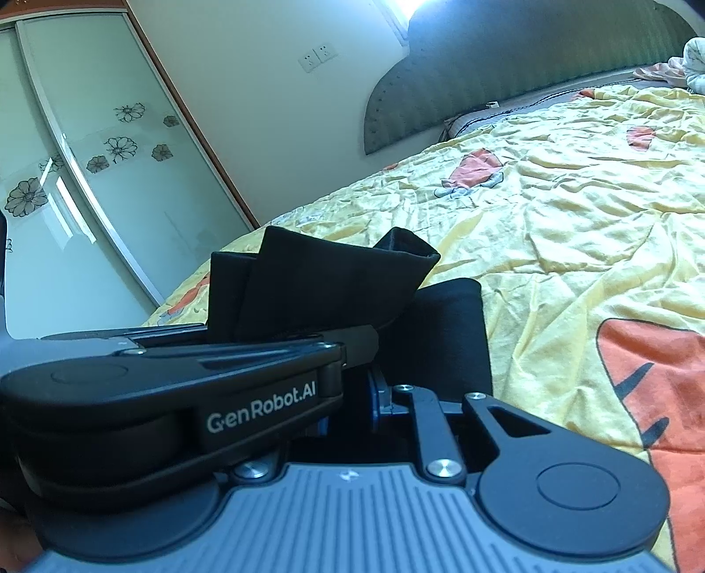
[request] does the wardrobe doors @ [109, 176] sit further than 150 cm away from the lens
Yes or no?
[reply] No.
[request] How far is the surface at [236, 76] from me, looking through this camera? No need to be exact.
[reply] 131 cm, roughly.
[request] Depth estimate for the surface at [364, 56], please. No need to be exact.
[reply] The depth is 117 cm.
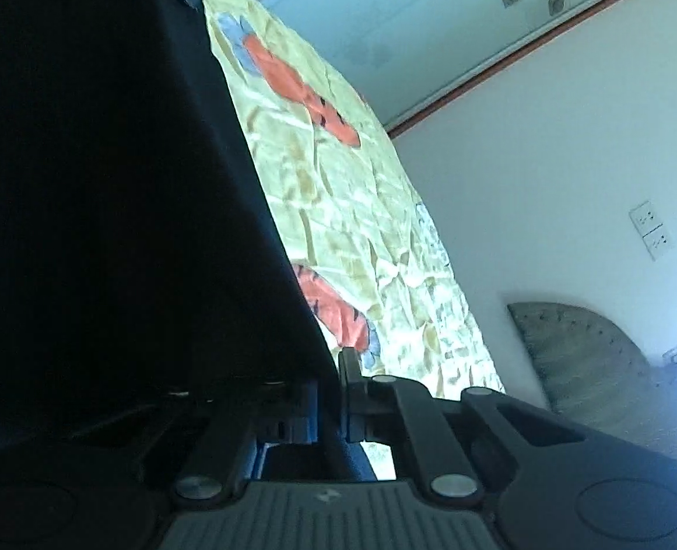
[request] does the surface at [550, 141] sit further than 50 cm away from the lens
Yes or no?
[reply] Yes.
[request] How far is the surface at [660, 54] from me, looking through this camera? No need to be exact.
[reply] 105 cm, roughly.
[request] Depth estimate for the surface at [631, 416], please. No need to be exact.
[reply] The depth is 103 cm.
